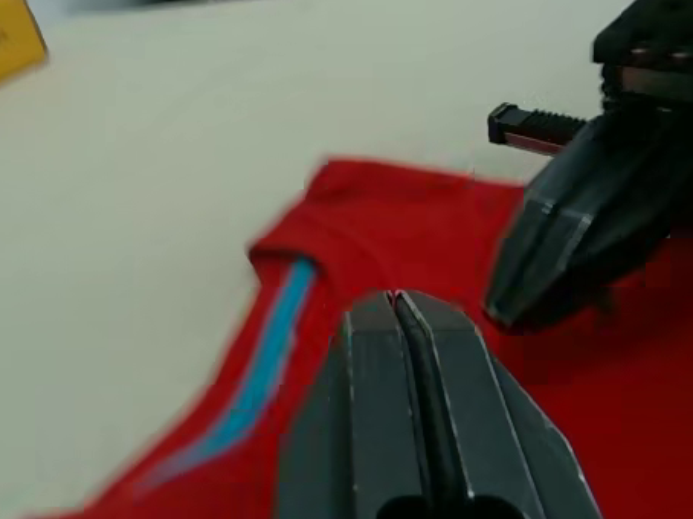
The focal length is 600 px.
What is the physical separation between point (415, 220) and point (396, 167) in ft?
0.144

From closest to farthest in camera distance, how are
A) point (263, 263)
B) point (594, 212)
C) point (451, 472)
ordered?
1. point (451, 472)
2. point (594, 212)
3. point (263, 263)

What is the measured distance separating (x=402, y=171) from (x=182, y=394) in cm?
14.4

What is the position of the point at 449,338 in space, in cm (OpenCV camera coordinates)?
(1.3, 1.0, 7.5)

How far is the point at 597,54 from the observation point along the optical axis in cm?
16.8

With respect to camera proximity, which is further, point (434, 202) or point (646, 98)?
point (434, 202)

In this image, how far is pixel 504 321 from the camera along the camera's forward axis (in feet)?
0.472

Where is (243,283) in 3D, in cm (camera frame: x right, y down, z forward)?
(-4.1, 0.9, 24.0)

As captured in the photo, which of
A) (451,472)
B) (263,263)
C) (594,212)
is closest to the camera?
(451,472)

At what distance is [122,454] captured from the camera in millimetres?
175

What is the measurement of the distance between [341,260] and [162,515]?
11.1 cm

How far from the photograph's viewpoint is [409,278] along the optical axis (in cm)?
21.4

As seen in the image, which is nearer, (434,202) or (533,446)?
(533,446)

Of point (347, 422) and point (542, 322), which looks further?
point (542, 322)

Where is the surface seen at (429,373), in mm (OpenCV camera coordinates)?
(10, 13, 70)

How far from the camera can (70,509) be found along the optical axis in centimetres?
15.9

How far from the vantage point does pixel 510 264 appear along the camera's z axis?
0.148 m

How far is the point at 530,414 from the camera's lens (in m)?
0.067

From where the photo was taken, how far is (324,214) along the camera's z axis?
0.862ft

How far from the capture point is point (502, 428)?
6.4 cm

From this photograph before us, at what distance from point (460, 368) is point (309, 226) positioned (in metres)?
0.188

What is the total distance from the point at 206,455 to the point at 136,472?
0.81 inches

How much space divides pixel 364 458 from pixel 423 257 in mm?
168
